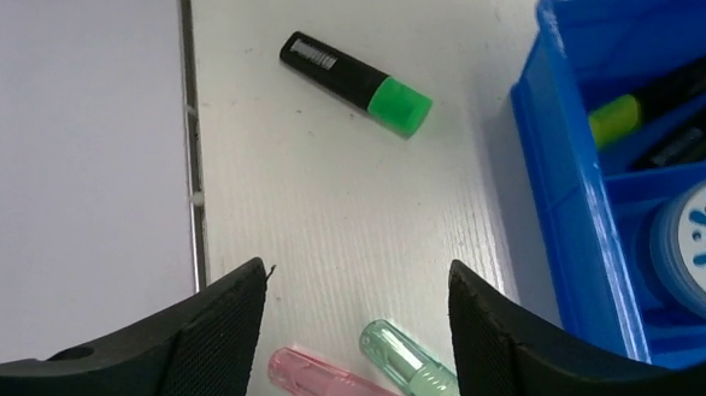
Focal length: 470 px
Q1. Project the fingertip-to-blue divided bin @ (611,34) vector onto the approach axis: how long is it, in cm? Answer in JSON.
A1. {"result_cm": 15.5}

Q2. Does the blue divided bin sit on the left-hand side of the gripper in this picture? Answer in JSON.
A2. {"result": false}

